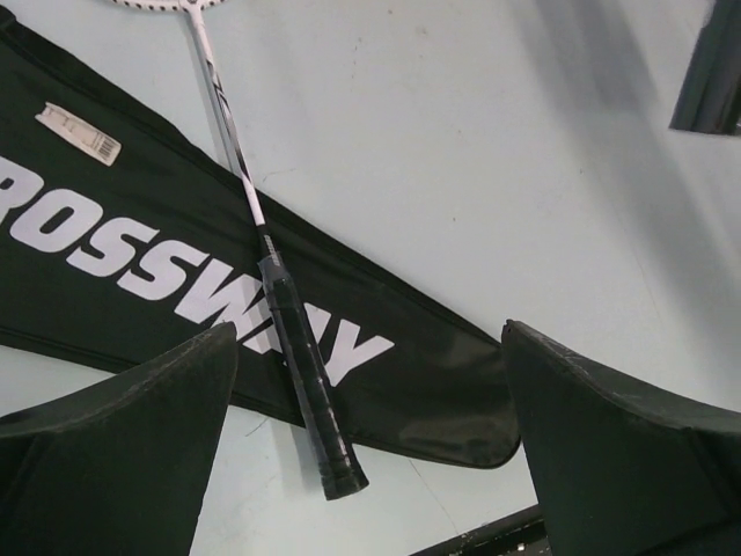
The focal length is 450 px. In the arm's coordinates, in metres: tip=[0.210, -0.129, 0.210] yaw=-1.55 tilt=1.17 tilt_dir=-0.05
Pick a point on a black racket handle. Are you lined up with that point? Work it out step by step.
Black racket handle: pixel (343, 477)
Going straight down, the gripper lands at: (330, 376)
Offset right in the picture: about 0.010 m
Offset up in the picture: about -0.067 m
Picture right, in the arm's axes = (cos(yaw), sin(yaw)) = (cos(-1.55), sin(-1.55)) = (0.021, -1.000)
Picture up, in the arm's axes = (-sin(yaw), cos(yaw)) = (1.000, 0.021)
Move = offset right * picture right + offset up * picture up = 0.010 * (0.021, -1.000) + (-0.067) * (1.000, 0.021) = (-0.067, -0.011) m
Goal = tip + move = (0.210, -0.129) + (-0.067, -0.011) = (0.143, -0.140) m
Distance to move = sqrt((-0.067)^2 + (-0.011)^2) = 0.068 m
Lined up (within 0.02 m)? 0.068 >= 0.02, so no
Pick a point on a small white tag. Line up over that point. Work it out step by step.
Small white tag: pixel (65, 124)
Going straight down, the gripper lands at: (330, 376)
Offset right in the picture: about -0.210 m
Offset up in the picture: about 0.190 m
Picture right, in the arm's axes = (cos(yaw), sin(yaw)) = (cos(-1.55), sin(-1.55)) = (0.021, -1.000)
Picture up, in the arm's axes = (-sin(yaw), cos(yaw)) = (1.000, 0.021)
Move = offset right * picture right + offset up * picture up = -0.210 * (0.021, -1.000) + 0.190 * (1.000, 0.021) = (0.186, 0.214) m
Goal = tip + move = (0.210, -0.129) + (0.186, 0.214) = (0.396, 0.085) m
Distance to move = sqrt(0.186^2 + 0.214^2) = 0.284 m
Lined up to begin with (within 0.02 m)? 0.284 >= 0.02, so no
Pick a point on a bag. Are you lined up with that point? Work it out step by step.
Bag: pixel (130, 251)
Going straight down, the gripper lands at: (330, 376)
Offset right in the picture: about -0.153 m
Offset up in the picture: about 0.092 m
Picture right, in the arm's axes = (cos(yaw), sin(yaw)) = (cos(-1.55), sin(-1.55)) = (0.021, -1.000)
Picture up, in the arm's axes = (-sin(yaw), cos(yaw)) = (1.000, 0.021)
Move = offset right * picture right + offset up * picture up = -0.153 * (0.021, -1.000) + 0.092 * (1.000, 0.021) = (0.089, 0.155) m
Goal = tip + move = (0.210, -0.129) + (0.089, 0.155) = (0.299, 0.026) m
Distance to move = sqrt(0.089^2 + 0.155^2) = 0.179 m
Lined up (within 0.02 m)? 0.179 >= 0.02, so no
